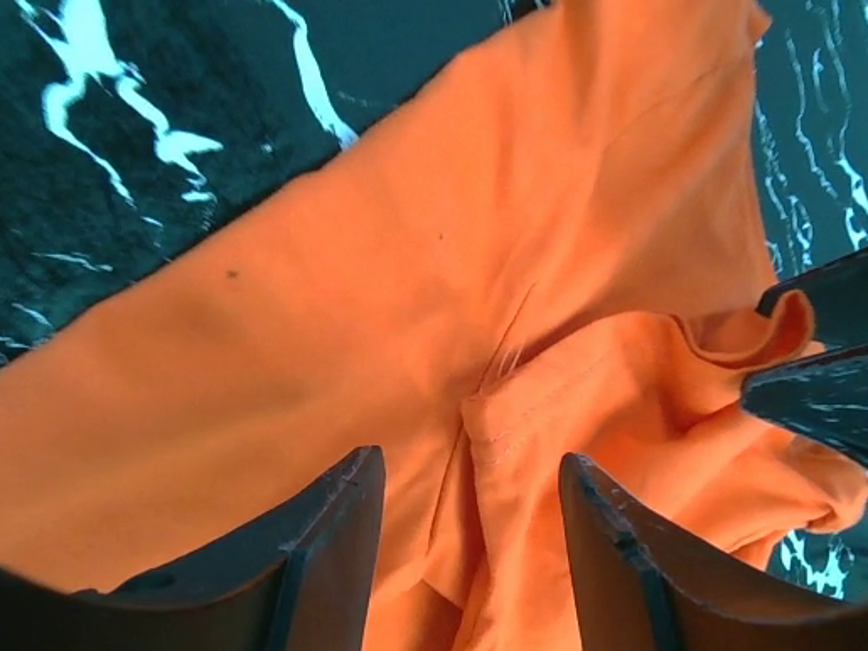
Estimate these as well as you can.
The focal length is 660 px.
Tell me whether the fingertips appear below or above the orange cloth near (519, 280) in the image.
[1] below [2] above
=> [1] below
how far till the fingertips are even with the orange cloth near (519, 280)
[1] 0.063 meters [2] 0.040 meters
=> [1] 0.063 meters
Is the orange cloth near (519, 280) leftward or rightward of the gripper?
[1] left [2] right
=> [2] right
